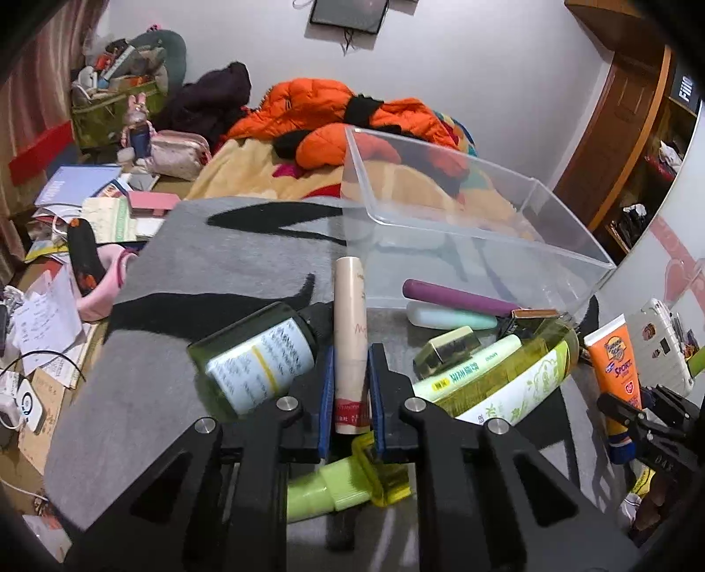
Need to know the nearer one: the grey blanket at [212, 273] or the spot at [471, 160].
the grey blanket at [212, 273]
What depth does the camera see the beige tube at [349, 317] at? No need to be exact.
119 mm
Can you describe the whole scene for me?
A black gripper with blue pads holds a slim beige tube above a grey cloth with black shapes on it, where several bottles and tubes lie beside a clear bin. Behind them, an orange puffy jacket and other fabrics are heaped against a pale wall. The left side is cluttered with papers, pouches and small items, and there is a brown wooden door at the upper right.
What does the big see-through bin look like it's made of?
It looks like clear plastic.
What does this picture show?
It shows a gripper holding a beige tube over a grey patterned cloth scattered with bottles and tubes, in a cluttered room.
